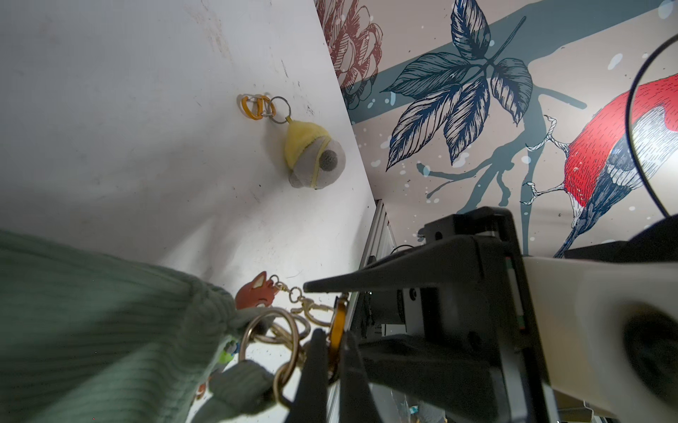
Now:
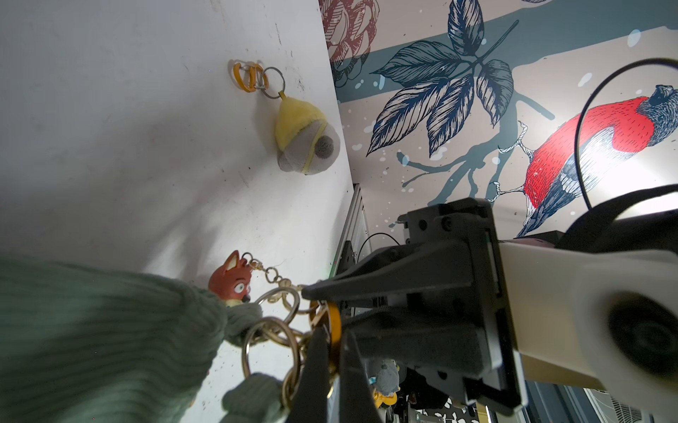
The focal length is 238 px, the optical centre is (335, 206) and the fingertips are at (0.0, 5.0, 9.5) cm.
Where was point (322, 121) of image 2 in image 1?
[325, 137]
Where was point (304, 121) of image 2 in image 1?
[308, 138]
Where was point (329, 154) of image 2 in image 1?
[333, 166]
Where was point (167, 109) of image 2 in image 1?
[182, 139]
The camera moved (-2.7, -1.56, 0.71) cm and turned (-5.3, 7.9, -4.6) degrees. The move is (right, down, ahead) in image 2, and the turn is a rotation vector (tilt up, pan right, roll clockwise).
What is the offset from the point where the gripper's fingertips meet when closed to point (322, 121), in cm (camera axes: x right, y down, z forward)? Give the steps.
Same point in image 1: (325, 137)
Lens distortion: small
With the camera's turn undone = (325, 137) rotated by (5.3, -7.9, 4.6) degrees = (298, 109)
Parallax in x = 298 - 322 = -24 px
Pixels from centre = 298 - 335 = -37 px
Depth = (focal length × move right - pixels from centre × move ahead) / parallax = (238 × (-2.7) - (-37) × 0.71) / (-24) = (-642.6 - (-26.27)) / (-24) = -616.33 / (-24) = 25.7 cm
Right of the camera ≈ -1.4 cm
Down from the camera ≈ -8.6 cm
Offset = (right, down, depth) - fingertips = (-1.4, -8.6, 25.7) - (0.0, 5.0, 9.5) = (-1.4, -13.6, 16.2) cm
Is that point where the fingertips would close? no
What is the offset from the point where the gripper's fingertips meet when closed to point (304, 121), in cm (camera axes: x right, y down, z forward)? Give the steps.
Same point in image 1: (308, 138)
Lens distortion: small
With the camera's turn undone = (308, 138) rotated by (5.3, -7.9, 4.6) degrees = (279, 108)
Parallax in x = 279 - 304 = -25 px
Pixels from centre = 279 - 335 = -56 px
Depth = (focal length × move right - pixels from centre × move ahead) / parallax = (238 × (-2.7) - (-56) × 0.71) / (-25) = (-642.6 - (-39.76)) / (-25) = -602.84 / (-25) = 24.1 cm
Right of the camera ≈ -3.0 cm
Down from the camera ≈ -8.1 cm
Offset = (right, down, depth) - fingertips = (-3.0, -8.1, 24.1) - (0.0, 5.0, 9.5) = (-3.0, -13.1, 14.6) cm
Is that point where the fingertips would close? no
